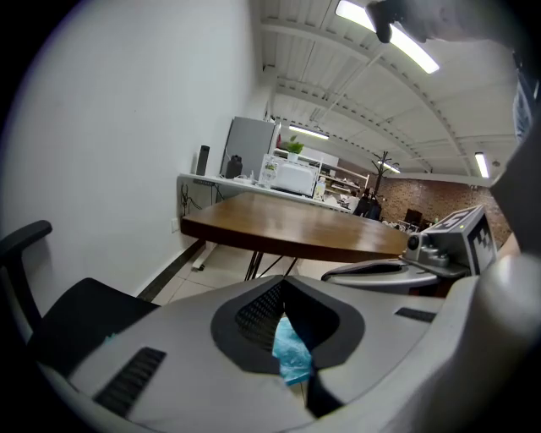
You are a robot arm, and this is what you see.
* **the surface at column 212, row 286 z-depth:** 31.3 inches.
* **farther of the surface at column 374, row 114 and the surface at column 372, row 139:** The surface at column 372, row 139.
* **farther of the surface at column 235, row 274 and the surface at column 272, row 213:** The surface at column 235, row 274.
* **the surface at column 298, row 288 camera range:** 3.3 inches.
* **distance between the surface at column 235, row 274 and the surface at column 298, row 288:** 42.9 inches.
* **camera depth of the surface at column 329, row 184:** 152.2 inches.
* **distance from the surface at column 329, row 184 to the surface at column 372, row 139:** 75.2 inches.
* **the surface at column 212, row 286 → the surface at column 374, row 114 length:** 149.8 inches.
